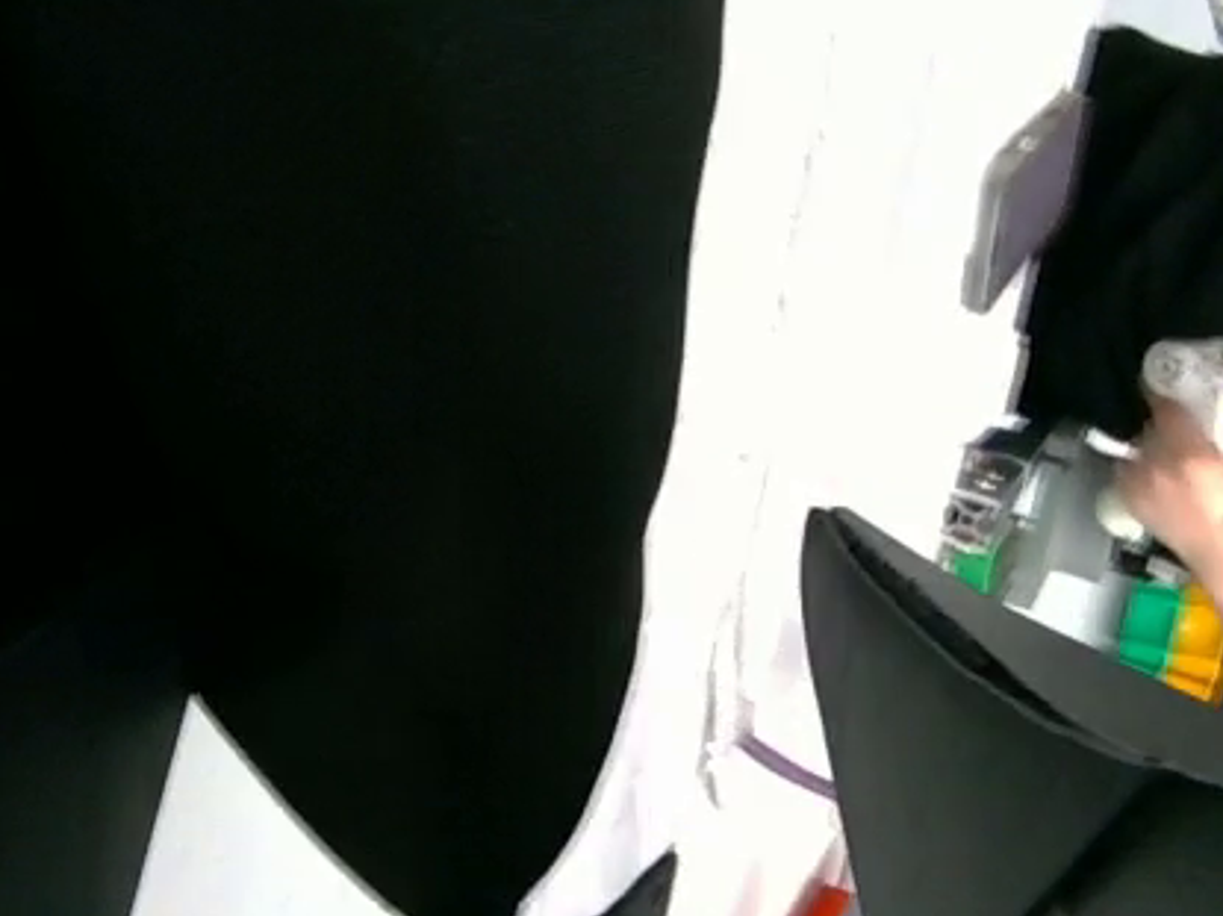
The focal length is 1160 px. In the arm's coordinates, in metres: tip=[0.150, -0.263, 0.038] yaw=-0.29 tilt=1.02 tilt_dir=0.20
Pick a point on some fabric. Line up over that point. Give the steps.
Fabric: at (210, 57)
Where the gripper would land: (307, 447)
Offset right in the image ≈ -0.041 m
Offset up in the image ≈ 0.066 m
Image right, in the arm's axes = (cos(yaw), sin(yaw)) = (cos(-0.29), sin(-0.29)) = (0.958, -0.286)
Image up, in the arm's axes = (-sin(yaw), cos(yaw)) = (0.286, 0.958)
Move = offset right * image right + offset up * image up = -0.041 * (0.958, -0.286) + 0.066 * (0.286, 0.958) = (-0.020, 0.075) m
Target = tip + move = (0.150, -0.263) + (-0.020, 0.075) = (0.130, -0.188) m
Distance to move = sqrt((-0.020)^2 + 0.075^2) = 0.078 m
Lined up before the move (within 0.02 m)? 0.078 >= 0.02, so no
